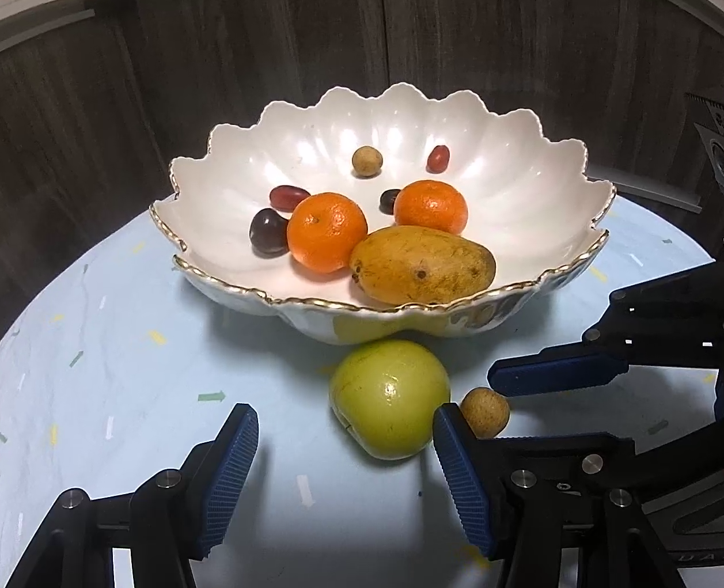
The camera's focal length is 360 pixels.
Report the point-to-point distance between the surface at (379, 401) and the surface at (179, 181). 189 millimeters.
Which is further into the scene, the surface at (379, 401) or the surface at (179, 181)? The surface at (179, 181).
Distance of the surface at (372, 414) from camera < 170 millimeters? Yes.
